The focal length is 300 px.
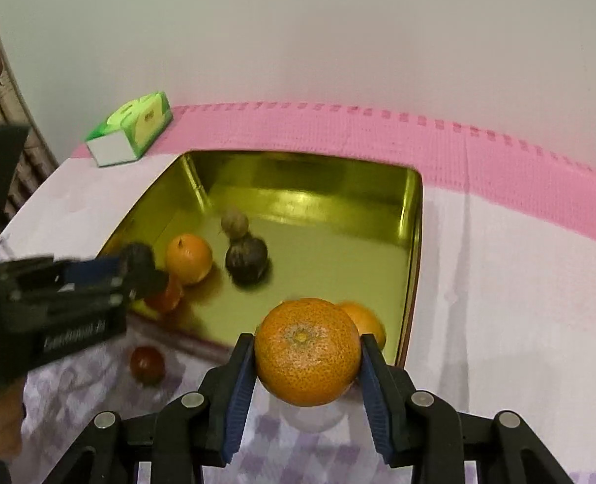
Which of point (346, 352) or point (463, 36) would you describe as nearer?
point (346, 352)

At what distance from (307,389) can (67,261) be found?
0.18 metres

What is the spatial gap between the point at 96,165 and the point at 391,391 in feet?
1.80

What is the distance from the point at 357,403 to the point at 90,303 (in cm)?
16.0

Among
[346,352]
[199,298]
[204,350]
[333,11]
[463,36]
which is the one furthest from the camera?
[333,11]

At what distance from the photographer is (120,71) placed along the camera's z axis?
492 millimetres

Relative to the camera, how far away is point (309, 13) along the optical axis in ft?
1.08

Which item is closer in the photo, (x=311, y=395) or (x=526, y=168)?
(x=311, y=395)

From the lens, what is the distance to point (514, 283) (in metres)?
0.20

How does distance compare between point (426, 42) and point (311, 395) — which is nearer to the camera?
point (311, 395)

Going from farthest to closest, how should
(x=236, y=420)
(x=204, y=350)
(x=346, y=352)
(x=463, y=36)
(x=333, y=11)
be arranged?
1. (x=333, y=11)
2. (x=463, y=36)
3. (x=204, y=350)
4. (x=346, y=352)
5. (x=236, y=420)

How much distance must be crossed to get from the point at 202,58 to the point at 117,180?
0.817 feet

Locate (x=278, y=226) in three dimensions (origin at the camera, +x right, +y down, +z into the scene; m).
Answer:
(-0.018, -0.014, 0.273)

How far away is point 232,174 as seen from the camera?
30.3cm

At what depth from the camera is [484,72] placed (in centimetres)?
29.7

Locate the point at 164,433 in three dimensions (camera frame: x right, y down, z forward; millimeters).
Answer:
(-34, 47, 59)

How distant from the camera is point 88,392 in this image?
18.1cm

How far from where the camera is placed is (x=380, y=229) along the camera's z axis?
0.26 meters

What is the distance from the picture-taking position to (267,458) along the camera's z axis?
0.15 m

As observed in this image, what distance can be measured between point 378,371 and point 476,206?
0.800ft

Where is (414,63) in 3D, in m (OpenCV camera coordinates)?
(0.153, -0.242, 0.333)

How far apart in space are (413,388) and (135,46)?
0.67m

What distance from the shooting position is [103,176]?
400 millimetres
